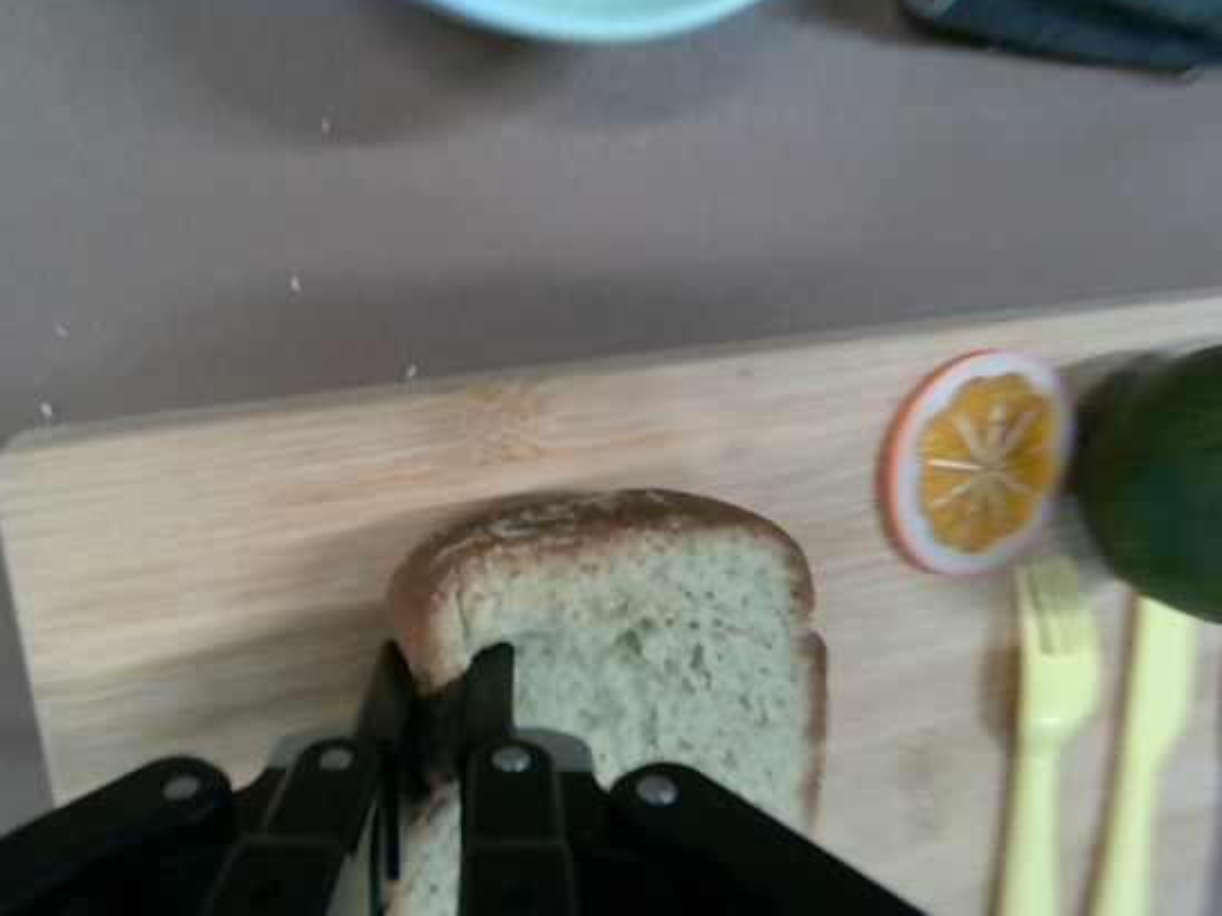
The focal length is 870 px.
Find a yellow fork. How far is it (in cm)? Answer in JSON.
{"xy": [1058, 633], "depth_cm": 23.0}
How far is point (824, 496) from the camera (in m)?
0.21
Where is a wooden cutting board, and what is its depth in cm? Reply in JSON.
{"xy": [199, 557], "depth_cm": 17.2}
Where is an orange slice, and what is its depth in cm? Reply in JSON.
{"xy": [980, 442], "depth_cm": 21.6}
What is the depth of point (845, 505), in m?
0.21
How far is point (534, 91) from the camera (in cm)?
18.7
